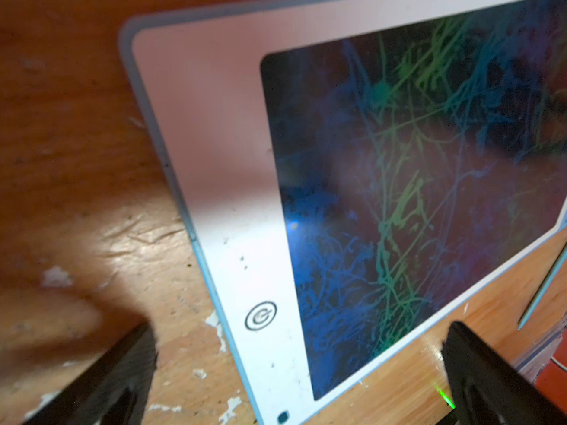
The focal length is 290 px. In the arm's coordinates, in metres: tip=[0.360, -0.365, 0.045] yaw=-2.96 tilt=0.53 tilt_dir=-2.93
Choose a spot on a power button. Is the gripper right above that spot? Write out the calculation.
Power button: pixel (261, 316)
Where the gripper would land: (270, 294)
Gap right in the picture ≈ -0.004 m
Gap up in the picture ≈ -0.009 m
Picture right, in the arm's axes = (cos(yaw), sin(yaw)) = (cos(-2.96), sin(-2.96)) = (-0.984, -0.181)
Picture up, in the arm's axes = (-sin(yaw), cos(yaw)) = (0.181, -0.984)
Move = gap right × picture right + gap up × picture up = -0.004 × (-0.984, -0.181) + (-0.009) × (0.181, -0.984) = (0.002, 0.010) m
New position = tip + move = (0.360, -0.365) + (0.002, 0.010) = (0.362, -0.355) m
Distance to move = √(0.002² + 0.010²) = 0.010 m
Lined up (within 0.02 m)? 0.010 < 0.02, so yes
